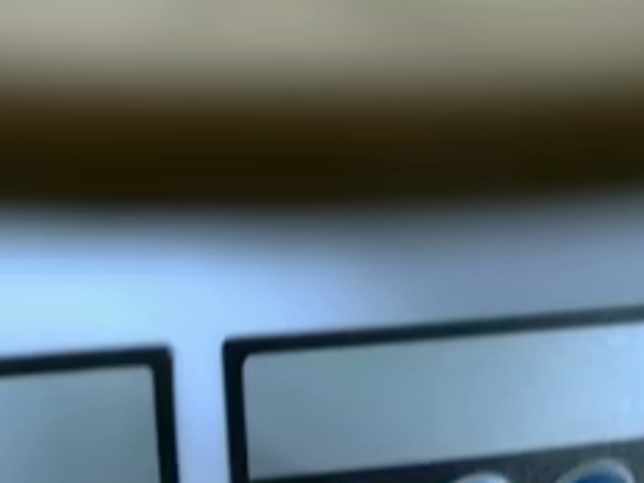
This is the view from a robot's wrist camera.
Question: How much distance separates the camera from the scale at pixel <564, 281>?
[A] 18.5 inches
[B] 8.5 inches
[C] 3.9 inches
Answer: C

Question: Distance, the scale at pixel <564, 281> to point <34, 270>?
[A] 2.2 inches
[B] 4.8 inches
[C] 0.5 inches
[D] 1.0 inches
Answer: A

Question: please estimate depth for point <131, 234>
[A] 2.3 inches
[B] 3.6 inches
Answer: B

